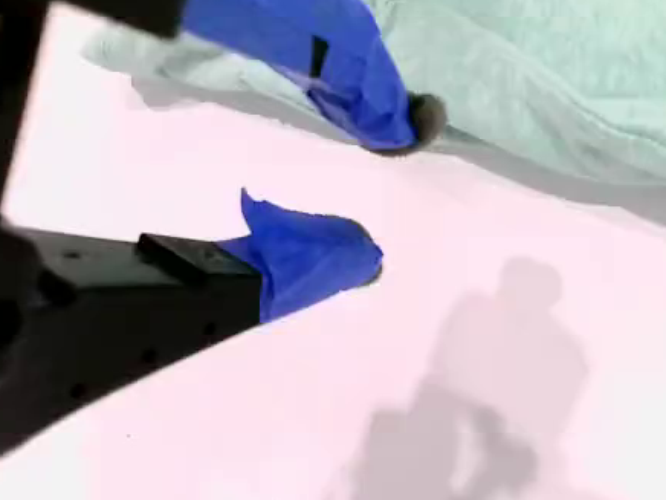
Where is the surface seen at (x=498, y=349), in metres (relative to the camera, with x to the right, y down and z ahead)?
(0.044, 0.029, 0.169)

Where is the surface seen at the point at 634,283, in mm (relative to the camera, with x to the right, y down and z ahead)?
(72, 9, 149)

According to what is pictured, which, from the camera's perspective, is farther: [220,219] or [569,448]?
[220,219]

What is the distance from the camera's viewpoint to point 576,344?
0.155 m

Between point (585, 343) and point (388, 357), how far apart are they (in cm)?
6.1

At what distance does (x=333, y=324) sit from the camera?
210 mm

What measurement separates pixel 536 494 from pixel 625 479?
2.3cm

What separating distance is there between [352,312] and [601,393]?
83 mm

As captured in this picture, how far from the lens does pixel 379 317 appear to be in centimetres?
19.8

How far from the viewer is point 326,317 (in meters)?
0.213

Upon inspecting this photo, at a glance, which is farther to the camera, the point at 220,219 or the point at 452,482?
the point at 220,219

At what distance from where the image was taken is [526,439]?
15.9 centimetres

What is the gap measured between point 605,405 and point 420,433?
54 mm

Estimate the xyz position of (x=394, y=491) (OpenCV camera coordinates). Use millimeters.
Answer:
(17, 74, 181)

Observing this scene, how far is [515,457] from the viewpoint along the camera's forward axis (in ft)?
0.523

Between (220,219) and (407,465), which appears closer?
(407,465)

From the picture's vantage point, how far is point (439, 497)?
0.171 m

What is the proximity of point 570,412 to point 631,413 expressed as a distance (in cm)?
1.5

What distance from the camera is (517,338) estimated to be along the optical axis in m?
0.166

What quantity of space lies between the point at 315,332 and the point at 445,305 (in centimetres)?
5.0

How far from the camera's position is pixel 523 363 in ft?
0.537
